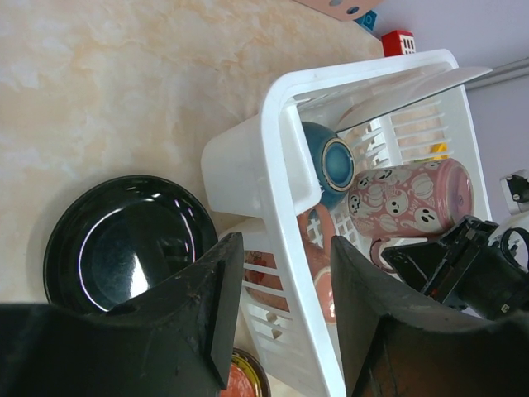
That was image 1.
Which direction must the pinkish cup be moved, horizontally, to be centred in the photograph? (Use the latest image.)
Left.
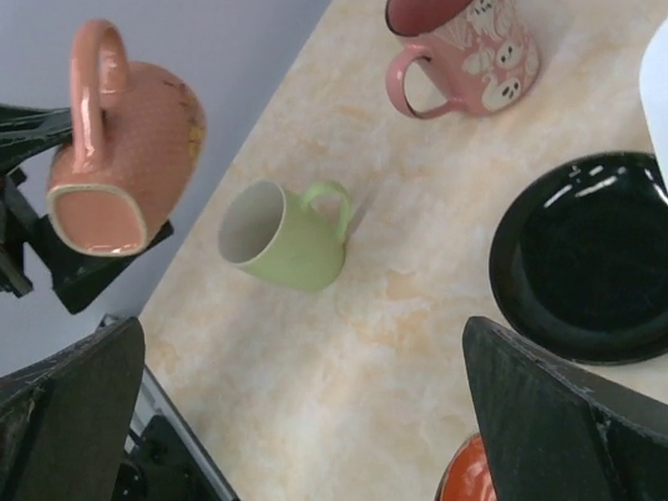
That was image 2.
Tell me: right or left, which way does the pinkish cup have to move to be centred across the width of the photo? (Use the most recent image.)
Left.
